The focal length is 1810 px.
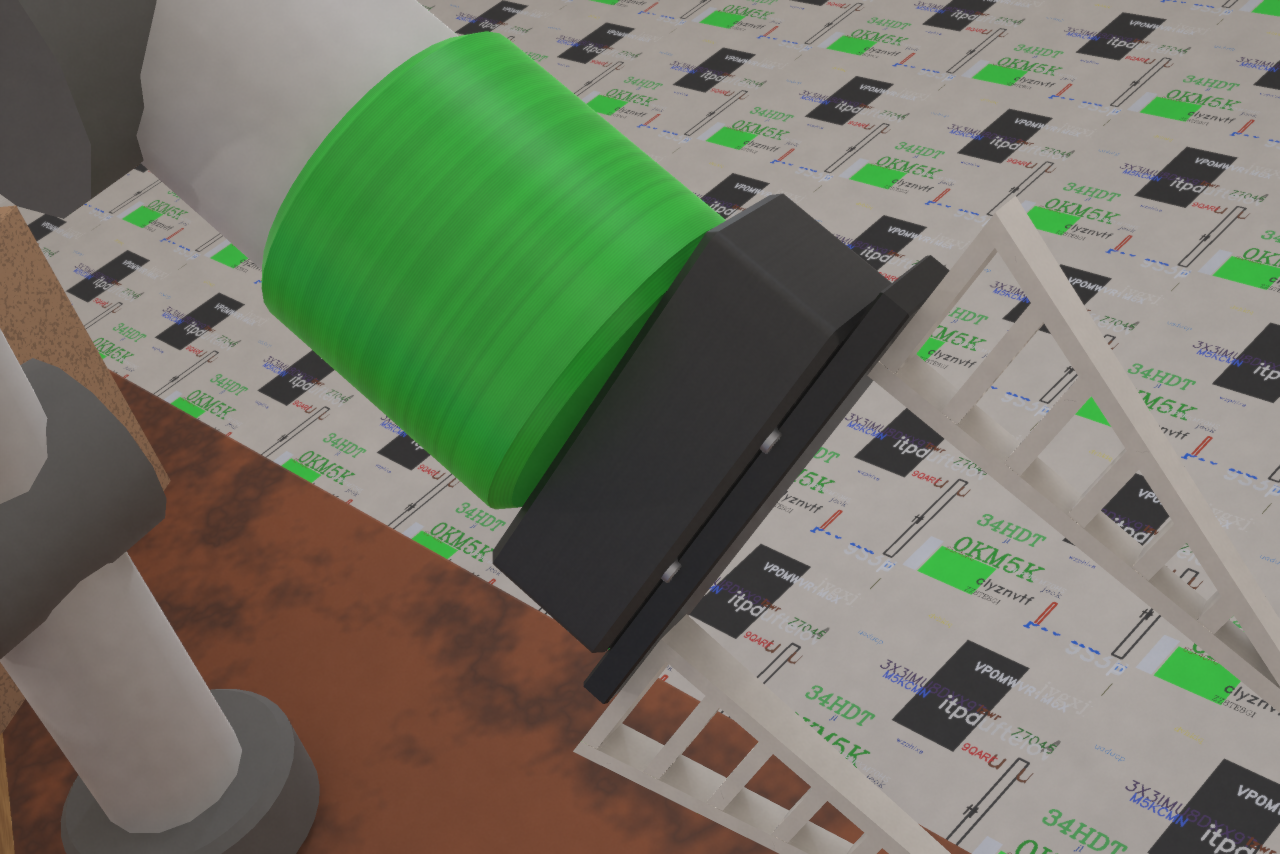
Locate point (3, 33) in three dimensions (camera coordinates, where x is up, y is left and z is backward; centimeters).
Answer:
(6.7, 10.8, -30.6)

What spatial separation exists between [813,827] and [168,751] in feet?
1.265

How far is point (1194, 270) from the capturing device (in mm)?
1853

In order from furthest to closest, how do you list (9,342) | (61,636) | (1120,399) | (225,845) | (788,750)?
(9,342) → (225,845) → (61,636) → (788,750) → (1120,399)

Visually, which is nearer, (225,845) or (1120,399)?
(1120,399)

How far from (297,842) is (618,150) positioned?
0.459 metres

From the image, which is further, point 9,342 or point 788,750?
point 9,342

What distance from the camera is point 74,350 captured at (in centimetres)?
86.1

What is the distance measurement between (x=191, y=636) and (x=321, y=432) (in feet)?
4.051

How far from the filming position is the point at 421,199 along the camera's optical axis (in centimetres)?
29.7

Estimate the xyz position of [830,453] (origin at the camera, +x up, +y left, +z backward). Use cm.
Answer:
(-2.6, -18.8, -178.2)

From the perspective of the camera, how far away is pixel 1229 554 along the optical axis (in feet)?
0.929

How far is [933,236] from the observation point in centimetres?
202.5

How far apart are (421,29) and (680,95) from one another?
2.160 meters

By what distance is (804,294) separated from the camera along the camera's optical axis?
28.9 centimetres

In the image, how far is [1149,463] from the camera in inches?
10.98

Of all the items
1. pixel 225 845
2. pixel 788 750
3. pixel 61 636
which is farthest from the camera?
pixel 225 845

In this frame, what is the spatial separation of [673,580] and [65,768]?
53.7cm

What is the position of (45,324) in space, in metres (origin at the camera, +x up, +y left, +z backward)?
(0.048, 0.277, -0.842)

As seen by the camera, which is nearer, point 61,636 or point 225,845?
point 61,636

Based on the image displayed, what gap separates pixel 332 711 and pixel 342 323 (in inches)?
18.92

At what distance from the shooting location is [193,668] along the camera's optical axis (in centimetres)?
67.9

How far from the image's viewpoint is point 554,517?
1.062 feet
